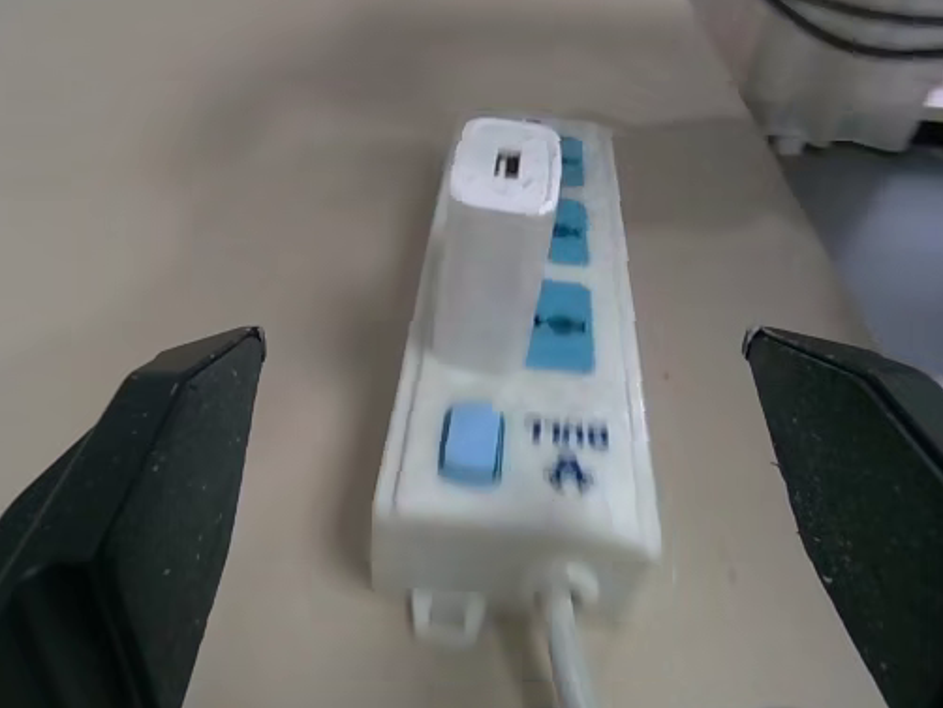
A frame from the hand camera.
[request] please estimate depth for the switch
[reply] The switch sits about 15.3 cm away.
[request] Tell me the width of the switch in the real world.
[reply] roughly 1.2 cm
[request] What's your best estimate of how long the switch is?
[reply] Roughly 1.8 cm at its longest.
